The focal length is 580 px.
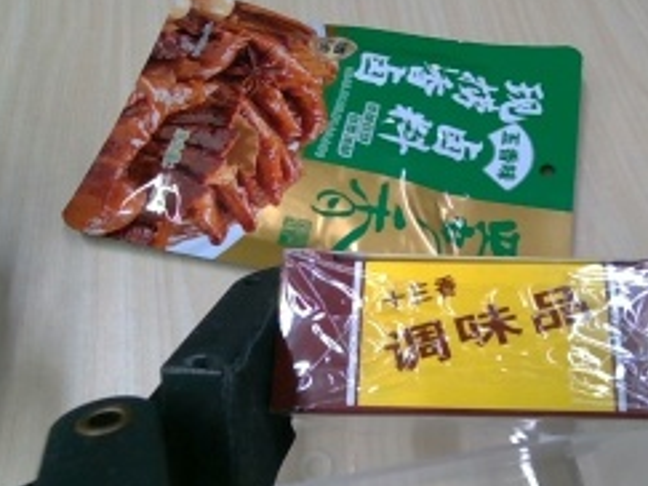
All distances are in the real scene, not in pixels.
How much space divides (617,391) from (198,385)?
0.05 m

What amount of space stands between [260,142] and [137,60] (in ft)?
0.31

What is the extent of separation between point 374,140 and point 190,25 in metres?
0.13

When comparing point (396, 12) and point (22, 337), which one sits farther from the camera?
point (396, 12)

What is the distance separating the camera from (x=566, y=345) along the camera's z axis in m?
0.08

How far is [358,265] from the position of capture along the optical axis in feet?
0.28

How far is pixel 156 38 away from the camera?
341 mm

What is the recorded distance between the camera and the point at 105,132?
1.021 ft

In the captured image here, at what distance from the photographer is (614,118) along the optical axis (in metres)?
0.31

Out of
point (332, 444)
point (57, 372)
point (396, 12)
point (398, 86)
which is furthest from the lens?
point (396, 12)

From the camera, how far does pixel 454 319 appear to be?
0.08 m

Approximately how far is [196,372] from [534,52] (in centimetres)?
30.5

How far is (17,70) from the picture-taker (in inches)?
13.04

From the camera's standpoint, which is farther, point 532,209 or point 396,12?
point 396,12

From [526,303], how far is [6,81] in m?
0.33

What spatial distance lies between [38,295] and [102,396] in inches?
2.14

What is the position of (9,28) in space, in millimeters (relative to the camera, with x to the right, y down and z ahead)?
(-168, -116, 346)

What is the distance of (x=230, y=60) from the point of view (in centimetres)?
31.7

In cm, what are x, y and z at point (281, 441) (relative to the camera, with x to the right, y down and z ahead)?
(-0.6, 2.9, 8.6)

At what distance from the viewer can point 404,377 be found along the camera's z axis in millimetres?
78

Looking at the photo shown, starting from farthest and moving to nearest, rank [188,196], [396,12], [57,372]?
[396,12] > [188,196] > [57,372]

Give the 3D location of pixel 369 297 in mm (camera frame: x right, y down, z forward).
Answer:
(7, 8, 83)

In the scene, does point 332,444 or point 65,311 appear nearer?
point 332,444
